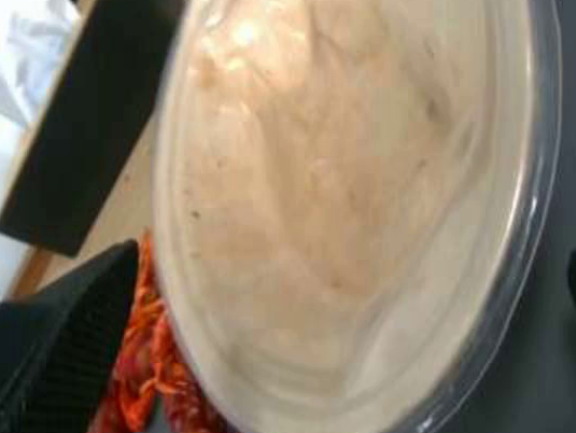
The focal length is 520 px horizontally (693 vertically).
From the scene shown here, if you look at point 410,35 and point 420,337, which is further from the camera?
point 410,35

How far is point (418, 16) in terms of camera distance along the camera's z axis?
0.178 m

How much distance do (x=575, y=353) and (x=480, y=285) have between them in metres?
0.056

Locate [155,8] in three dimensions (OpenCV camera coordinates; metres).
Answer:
(-0.110, -0.129, 0.440)

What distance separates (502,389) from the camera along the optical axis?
159 mm

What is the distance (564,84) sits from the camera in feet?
0.556

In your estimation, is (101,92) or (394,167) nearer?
(394,167)

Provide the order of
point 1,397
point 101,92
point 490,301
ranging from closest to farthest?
point 1,397
point 490,301
point 101,92

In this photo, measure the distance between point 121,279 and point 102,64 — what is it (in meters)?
0.365

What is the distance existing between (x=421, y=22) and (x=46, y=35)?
392mm

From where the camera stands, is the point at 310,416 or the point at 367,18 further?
the point at 367,18

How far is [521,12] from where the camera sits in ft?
0.380

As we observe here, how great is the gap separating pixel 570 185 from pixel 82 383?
14.3 cm

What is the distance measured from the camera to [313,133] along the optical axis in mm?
217

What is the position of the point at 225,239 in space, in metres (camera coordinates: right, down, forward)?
(-0.024, 0.007, 0.203)

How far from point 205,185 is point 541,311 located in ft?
0.433

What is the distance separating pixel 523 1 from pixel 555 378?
0.082m

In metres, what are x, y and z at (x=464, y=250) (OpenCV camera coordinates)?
(0.040, 0.006, 0.117)

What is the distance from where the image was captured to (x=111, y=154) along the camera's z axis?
1.595ft

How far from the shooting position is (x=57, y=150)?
469mm

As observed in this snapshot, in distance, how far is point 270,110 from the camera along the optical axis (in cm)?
23.0

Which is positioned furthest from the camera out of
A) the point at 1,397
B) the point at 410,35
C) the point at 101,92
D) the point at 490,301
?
the point at 101,92

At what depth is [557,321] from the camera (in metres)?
0.151
